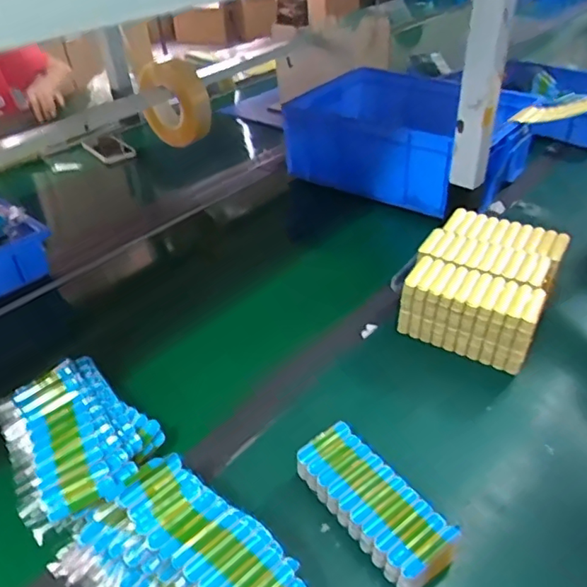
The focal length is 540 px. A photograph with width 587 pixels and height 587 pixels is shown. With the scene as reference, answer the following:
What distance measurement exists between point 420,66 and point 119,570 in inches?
64.99

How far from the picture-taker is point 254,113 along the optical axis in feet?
4.834

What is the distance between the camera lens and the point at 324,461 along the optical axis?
0.524 meters

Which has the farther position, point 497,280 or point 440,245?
point 440,245

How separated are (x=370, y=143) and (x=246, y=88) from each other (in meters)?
0.743

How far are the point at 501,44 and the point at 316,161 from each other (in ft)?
1.372

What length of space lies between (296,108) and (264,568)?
0.893m

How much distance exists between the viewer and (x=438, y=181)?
900 mm

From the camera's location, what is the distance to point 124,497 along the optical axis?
0.446m

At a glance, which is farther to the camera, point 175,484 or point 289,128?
point 289,128

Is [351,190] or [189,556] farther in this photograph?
[351,190]

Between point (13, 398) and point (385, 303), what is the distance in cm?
47.9

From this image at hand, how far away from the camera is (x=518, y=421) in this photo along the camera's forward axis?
2.027 ft

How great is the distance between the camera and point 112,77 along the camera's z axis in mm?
1325

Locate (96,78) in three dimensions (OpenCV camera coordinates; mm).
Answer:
(-551, -601, 1507)

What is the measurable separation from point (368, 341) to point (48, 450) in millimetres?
397

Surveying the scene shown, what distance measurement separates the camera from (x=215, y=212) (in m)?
1.142

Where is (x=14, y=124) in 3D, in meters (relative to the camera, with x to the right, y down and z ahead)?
(-0.895, -0.541, 1.727)

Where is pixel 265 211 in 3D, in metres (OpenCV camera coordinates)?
(-0.058, -0.170, 1.111)

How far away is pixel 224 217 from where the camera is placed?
113.9cm

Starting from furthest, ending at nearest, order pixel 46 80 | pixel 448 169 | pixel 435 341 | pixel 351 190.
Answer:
1. pixel 46 80
2. pixel 351 190
3. pixel 448 169
4. pixel 435 341

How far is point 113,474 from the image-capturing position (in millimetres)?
502

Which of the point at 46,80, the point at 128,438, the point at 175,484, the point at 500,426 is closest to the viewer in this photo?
the point at 175,484
